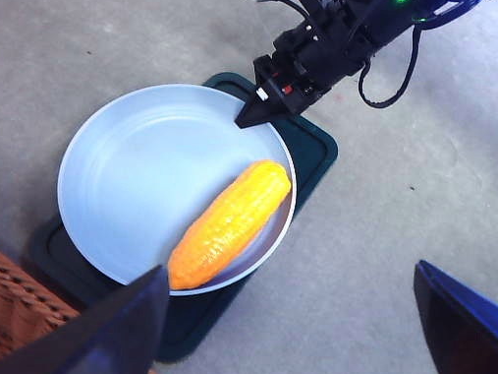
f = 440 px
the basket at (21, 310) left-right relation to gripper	Left.
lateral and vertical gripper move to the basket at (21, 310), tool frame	Left by 183mm / down by 123mm.
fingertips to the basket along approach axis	142mm.
